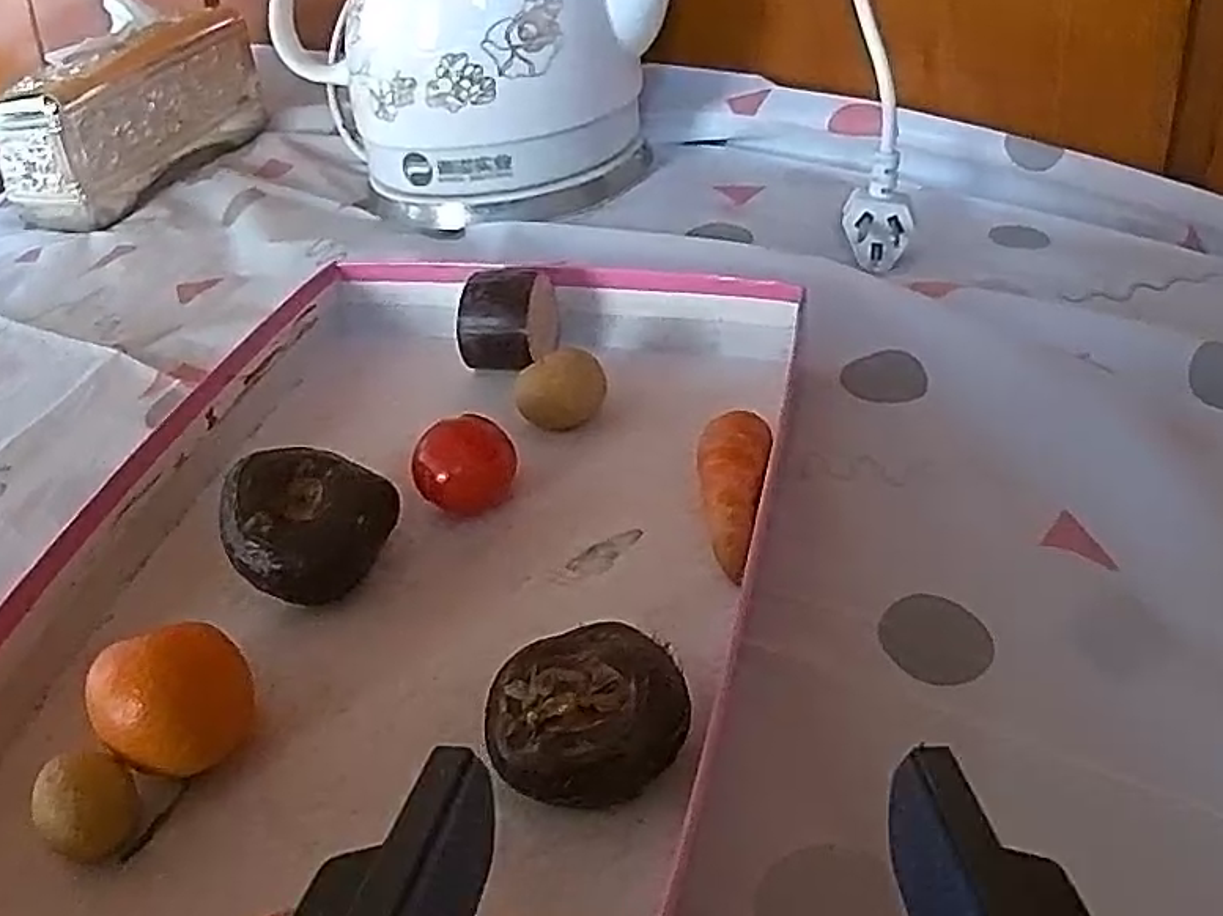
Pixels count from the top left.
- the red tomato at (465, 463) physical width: 3.1 cm
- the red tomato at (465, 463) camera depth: 26.3 cm
